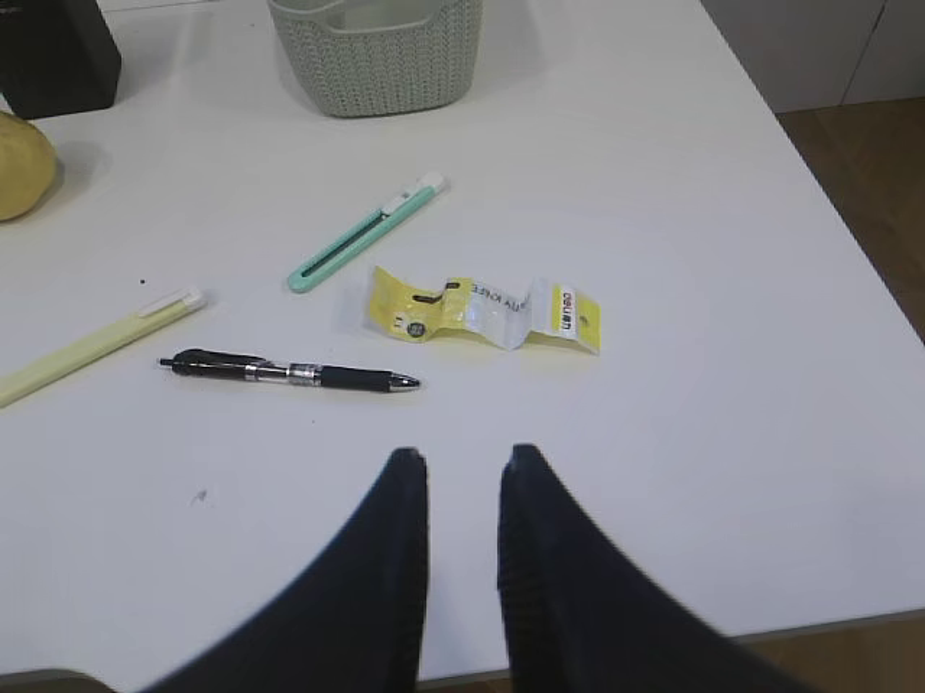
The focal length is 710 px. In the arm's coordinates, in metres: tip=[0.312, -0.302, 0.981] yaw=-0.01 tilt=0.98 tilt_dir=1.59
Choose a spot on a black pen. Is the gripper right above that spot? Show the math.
Black pen: pixel (289, 373)
Spot straight below the gripper: (476, 646)
Offset right in the image ≈ -0.097 m
Offset up in the image ≈ 0.138 m
Image right, in the arm's axes = (cos(yaw), sin(yaw)) = (cos(-0.01), sin(-0.01)) = (1.000, -0.010)
Image up, in the arm's axes = (-sin(yaw), cos(yaw)) = (0.010, 1.000)
Move = offset right × image right + offset up × image up = -0.097 × (1.000, -0.010) + 0.138 × (0.010, 1.000) = (-0.096, 0.139) m
Goal = tip + move = (0.312, -0.302) + (-0.096, 0.139) = (0.216, -0.163) m
Length of the move = √((-0.096)² + 0.139²) = 0.169 m
Lined up (within 0.02 m)? 0.169 ≥ 0.02, so no
